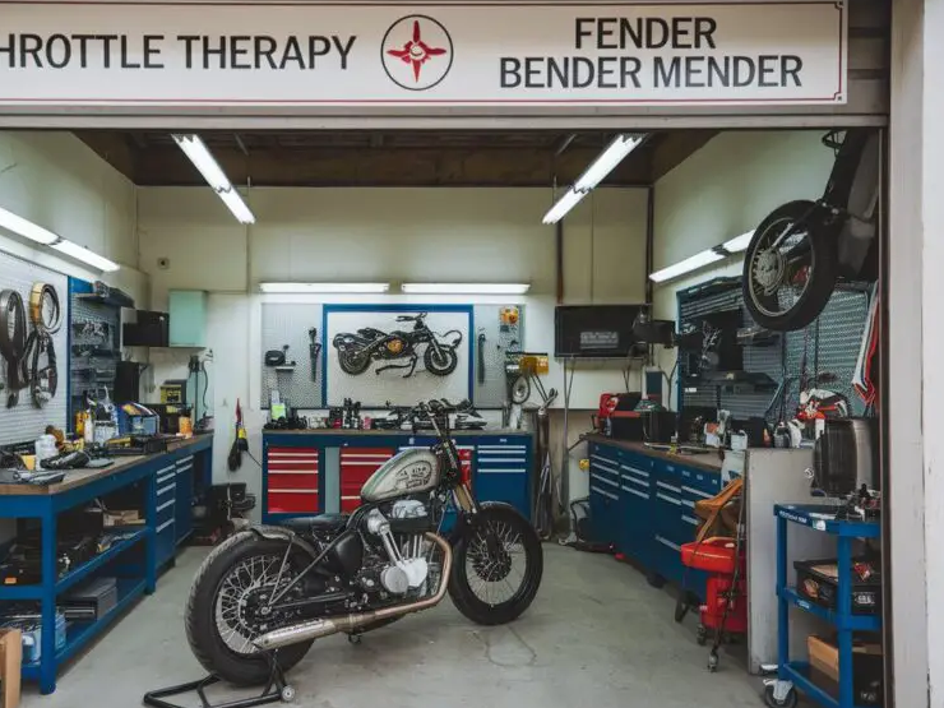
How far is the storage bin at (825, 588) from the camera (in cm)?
264.1
